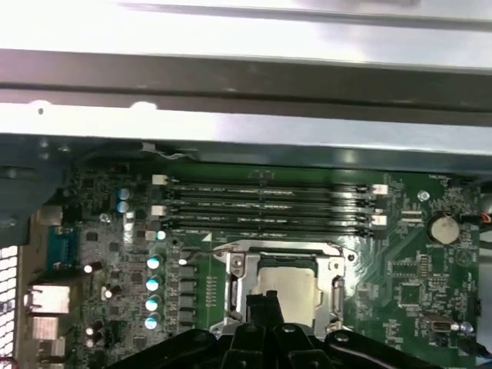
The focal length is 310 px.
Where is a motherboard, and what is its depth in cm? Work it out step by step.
Location: (367, 253)
Opposite edges: (47, 264), (477, 263)
Span in the image = sqrt((477 - 47)^2 + (264 - 263)^2) = 430 px
True span ≈ 30.4 cm
Depth = focal length * true span / span in the image = 310 * 30.4 / 430 = 21.9 cm
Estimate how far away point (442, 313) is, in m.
0.22
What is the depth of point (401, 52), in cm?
24.8
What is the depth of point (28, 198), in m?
0.15
